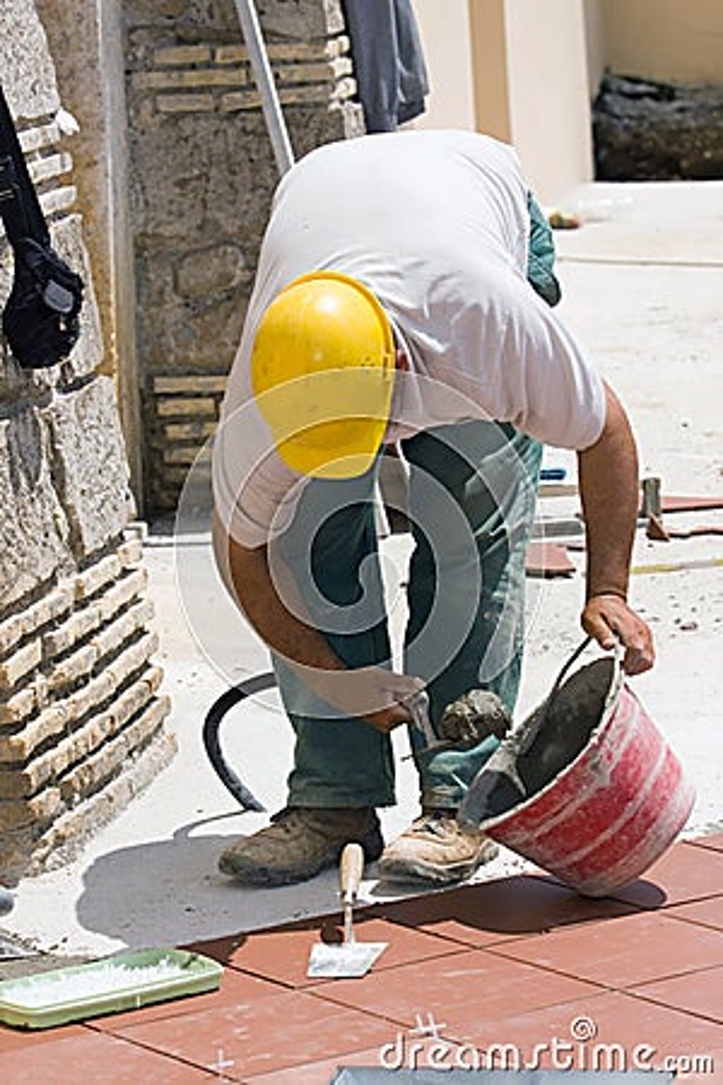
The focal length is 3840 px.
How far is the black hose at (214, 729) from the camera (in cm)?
766.4
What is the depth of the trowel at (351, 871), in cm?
636.7
